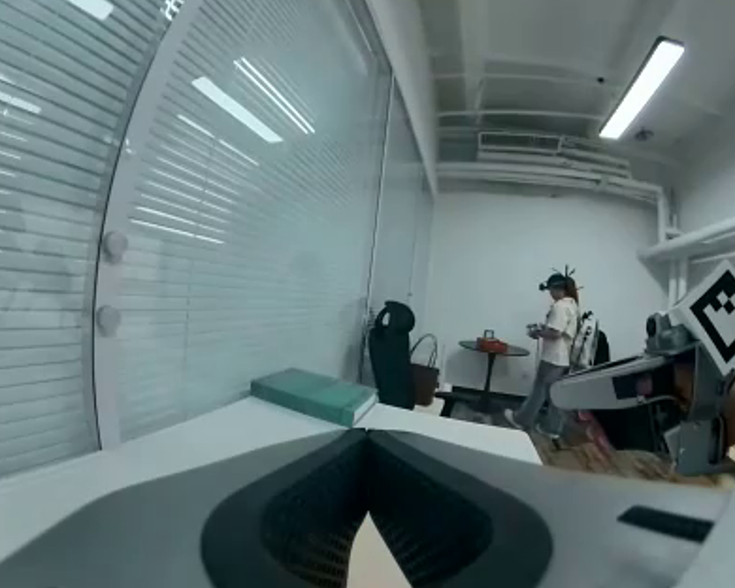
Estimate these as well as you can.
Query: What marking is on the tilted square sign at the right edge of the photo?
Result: It has a black-and-white blocky pattern, like a printed marker tag.
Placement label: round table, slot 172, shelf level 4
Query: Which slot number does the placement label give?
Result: The label gives slot 172.
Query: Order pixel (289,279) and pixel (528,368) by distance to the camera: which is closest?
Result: pixel (289,279)
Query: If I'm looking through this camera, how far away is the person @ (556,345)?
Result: 2.32 m
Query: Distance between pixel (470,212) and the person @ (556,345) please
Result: 2.03 m
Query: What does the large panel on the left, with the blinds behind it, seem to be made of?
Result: Clear glass
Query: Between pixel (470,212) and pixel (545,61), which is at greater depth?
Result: pixel (470,212)
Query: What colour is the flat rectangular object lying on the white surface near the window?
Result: It is green, with a slightly teal tint.
